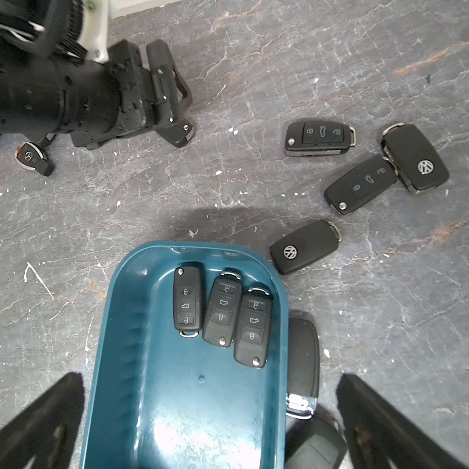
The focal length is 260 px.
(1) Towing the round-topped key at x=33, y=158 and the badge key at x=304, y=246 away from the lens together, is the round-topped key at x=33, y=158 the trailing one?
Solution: no
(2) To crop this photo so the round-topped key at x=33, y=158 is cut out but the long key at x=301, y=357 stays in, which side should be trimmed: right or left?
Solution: left
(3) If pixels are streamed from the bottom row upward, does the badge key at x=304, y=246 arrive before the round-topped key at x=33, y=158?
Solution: yes
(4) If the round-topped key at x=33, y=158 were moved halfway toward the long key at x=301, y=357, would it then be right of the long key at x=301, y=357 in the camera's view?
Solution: no
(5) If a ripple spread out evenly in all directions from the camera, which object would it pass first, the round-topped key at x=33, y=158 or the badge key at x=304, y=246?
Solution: the badge key
